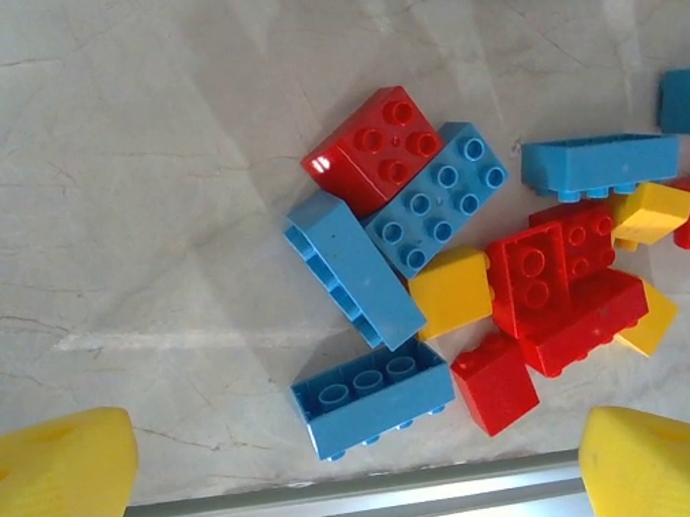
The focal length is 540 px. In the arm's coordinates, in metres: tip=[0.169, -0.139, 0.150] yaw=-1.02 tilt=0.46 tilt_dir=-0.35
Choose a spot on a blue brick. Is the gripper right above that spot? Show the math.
Blue brick: pixel (371, 396)
Where the gripper would land: (234, 266)
Offset right in the image ≈ 0.048 m
Offset up in the image ≈ -0.052 m
Image right, in the arm's axes = (cos(yaw), sin(yaw)) = (cos(-1.02), sin(-1.02)) = (0.523, -0.852)
Image up, in the arm's axes = (-sin(yaw), cos(yaw)) = (0.852, 0.523)
Move = offset right * image right + offset up * image up = 0.048 * (0.523, -0.852) + (-0.052) * (0.852, 0.523) = (-0.019, -0.068) m
New position = tip + move = (0.169, -0.139) + (-0.019, -0.068) = (0.150, -0.207) m
Length of the move = sqrt((-0.019)^2 + (-0.068)^2) = 0.071 m
Lined up (within 0.02 m)? 0.071 >= 0.02, so no
